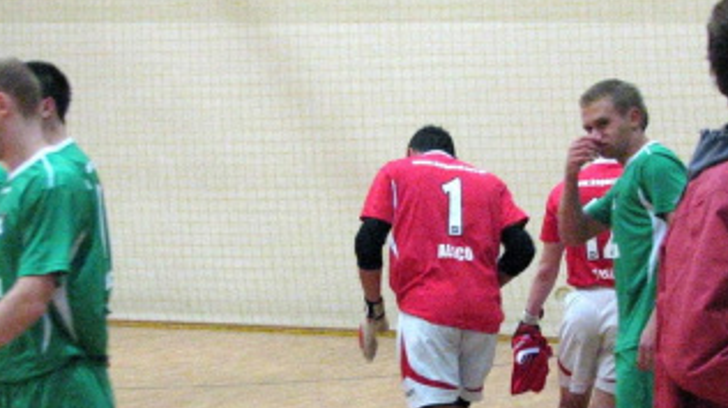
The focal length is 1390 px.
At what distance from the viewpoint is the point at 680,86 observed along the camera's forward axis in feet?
42.2

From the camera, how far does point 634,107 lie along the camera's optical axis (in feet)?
16.8

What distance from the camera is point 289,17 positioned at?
46.7 ft

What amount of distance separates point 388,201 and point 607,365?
1168 mm

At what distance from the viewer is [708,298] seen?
6.67 ft

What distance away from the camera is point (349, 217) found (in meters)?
14.0

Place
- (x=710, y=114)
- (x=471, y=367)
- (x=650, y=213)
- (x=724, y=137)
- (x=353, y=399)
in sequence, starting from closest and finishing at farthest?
(x=724, y=137) → (x=650, y=213) → (x=471, y=367) → (x=353, y=399) → (x=710, y=114)

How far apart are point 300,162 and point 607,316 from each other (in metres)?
8.46

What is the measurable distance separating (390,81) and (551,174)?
6.13 feet

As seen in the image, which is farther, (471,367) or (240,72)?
(240,72)

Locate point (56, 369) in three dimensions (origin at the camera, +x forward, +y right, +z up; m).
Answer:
(3.68, -0.80, -0.43)

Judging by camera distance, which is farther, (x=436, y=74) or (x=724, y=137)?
(x=436, y=74)

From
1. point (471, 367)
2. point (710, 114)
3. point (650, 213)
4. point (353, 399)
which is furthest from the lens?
point (710, 114)

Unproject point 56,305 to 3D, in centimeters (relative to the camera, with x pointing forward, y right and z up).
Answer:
(368, -80, -27)

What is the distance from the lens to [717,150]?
2187 millimetres

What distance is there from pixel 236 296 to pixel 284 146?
161 centimetres

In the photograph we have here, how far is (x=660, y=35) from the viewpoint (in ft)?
42.5

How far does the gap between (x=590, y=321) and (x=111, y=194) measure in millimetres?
9551

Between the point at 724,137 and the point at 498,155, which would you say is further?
the point at 498,155

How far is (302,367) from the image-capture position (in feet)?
38.4

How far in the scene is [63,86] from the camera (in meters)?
4.72

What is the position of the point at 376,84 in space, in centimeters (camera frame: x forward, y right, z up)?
(1390, 13, 119)

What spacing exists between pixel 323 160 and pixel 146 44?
87.5 inches
